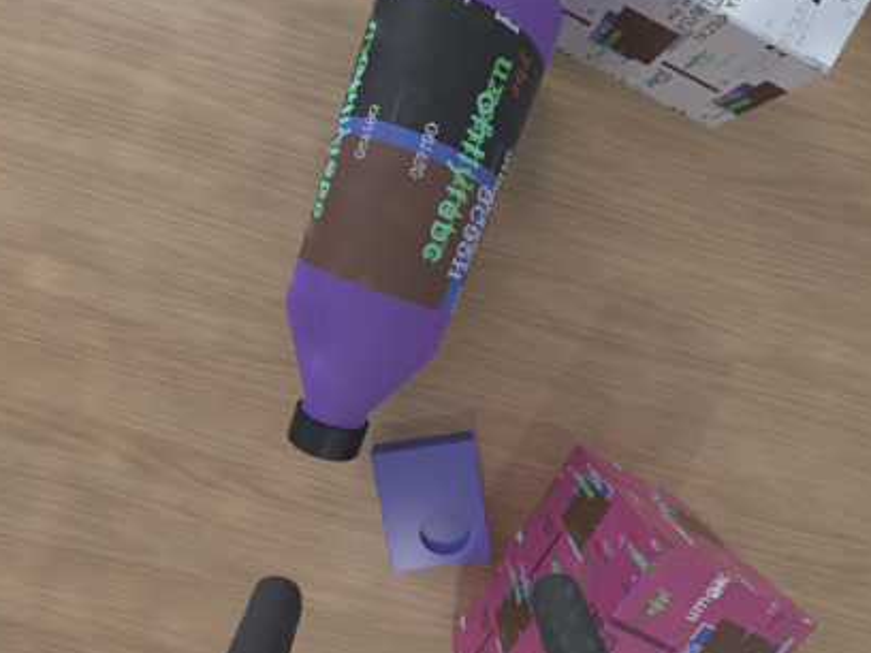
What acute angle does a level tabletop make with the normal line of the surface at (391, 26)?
52°
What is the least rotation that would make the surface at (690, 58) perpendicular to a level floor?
0°
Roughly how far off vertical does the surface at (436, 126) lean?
83°
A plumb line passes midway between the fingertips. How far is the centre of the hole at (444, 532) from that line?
2 in
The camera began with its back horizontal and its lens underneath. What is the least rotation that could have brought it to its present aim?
8°
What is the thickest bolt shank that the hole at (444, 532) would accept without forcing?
1 in
